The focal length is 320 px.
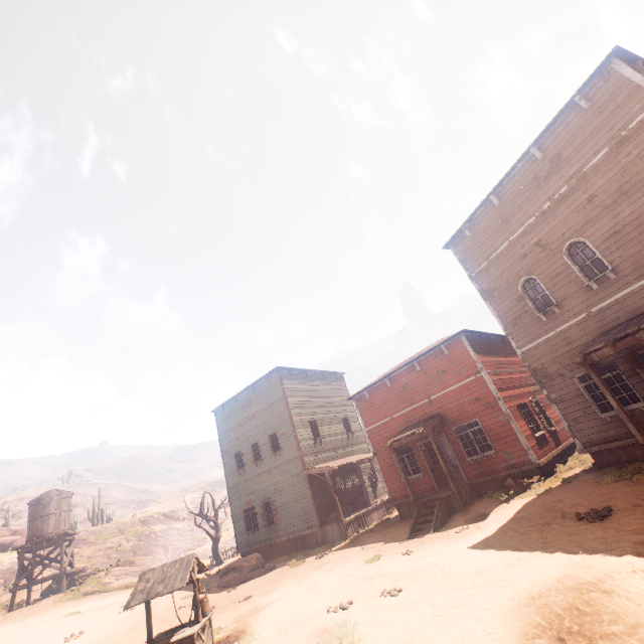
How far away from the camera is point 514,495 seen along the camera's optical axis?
40.0ft

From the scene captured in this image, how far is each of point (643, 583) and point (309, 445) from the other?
59.0 ft

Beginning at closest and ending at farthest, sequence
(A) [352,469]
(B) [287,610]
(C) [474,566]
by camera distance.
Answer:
(C) [474,566]
(B) [287,610]
(A) [352,469]

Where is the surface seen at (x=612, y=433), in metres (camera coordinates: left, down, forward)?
(-9.80, 3.75, 10.87)

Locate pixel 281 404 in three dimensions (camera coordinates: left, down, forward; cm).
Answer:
(281, 566, 2223)

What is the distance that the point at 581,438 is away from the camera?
11.7 meters

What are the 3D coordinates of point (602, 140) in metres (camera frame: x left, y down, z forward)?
(-8.95, -5.80, 10.28)

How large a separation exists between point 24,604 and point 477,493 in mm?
33958

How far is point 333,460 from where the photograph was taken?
73.5 feet

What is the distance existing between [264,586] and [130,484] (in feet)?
262

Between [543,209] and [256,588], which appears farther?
[256,588]

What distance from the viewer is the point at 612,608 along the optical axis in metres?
4.58

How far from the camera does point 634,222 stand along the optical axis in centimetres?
980

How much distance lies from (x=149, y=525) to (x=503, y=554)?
4807 centimetres

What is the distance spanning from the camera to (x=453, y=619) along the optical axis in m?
5.82

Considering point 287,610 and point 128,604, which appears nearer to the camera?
point 128,604

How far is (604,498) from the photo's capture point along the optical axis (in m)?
8.77

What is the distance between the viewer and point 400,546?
38.8 feet

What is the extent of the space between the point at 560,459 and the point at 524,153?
13481mm

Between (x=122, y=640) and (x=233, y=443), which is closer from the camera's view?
(x=122, y=640)

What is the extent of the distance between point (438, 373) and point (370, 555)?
8494 millimetres

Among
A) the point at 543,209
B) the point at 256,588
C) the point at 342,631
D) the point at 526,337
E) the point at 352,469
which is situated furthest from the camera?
the point at 352,469

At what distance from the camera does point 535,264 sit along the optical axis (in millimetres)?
12523
